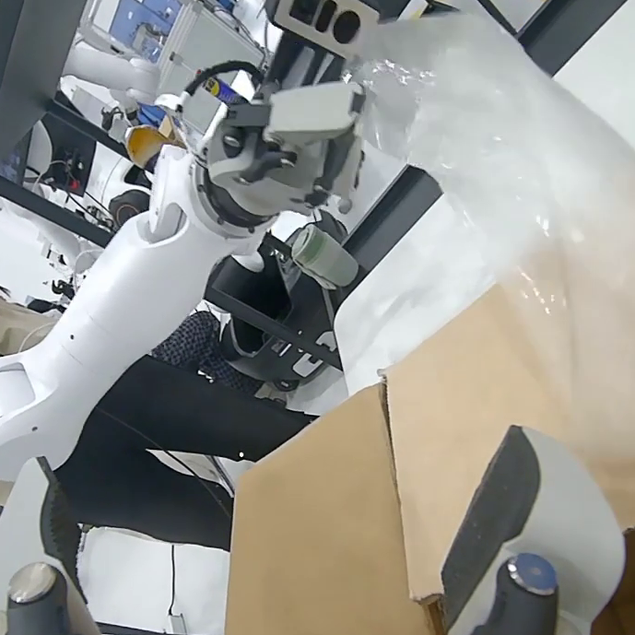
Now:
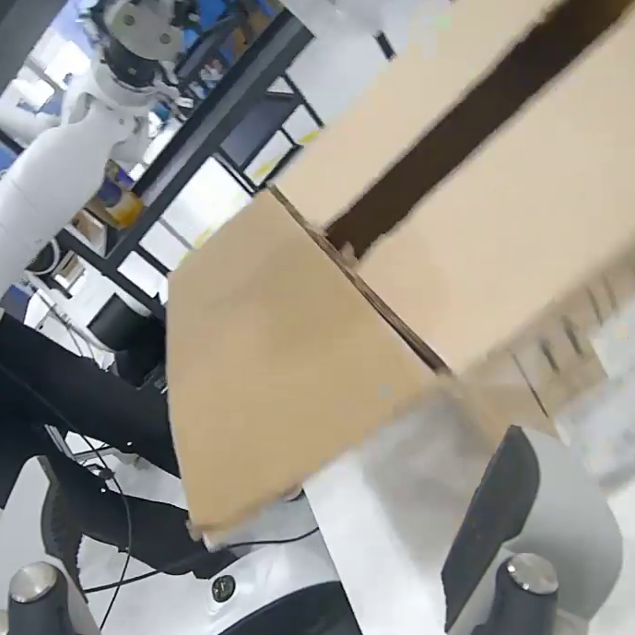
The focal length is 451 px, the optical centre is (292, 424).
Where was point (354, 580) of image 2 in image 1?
out of view
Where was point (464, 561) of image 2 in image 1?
on the gripper
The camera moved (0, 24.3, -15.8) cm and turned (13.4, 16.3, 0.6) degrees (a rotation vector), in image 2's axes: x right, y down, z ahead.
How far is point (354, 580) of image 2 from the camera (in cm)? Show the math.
In image 1: out of view, so can't triangulate
Estimated depth ≈ 34.5 cm
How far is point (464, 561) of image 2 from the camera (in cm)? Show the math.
In image 1: it moves with the camera, so can't triangulate
Estimated depth ≈ 9.3 cm
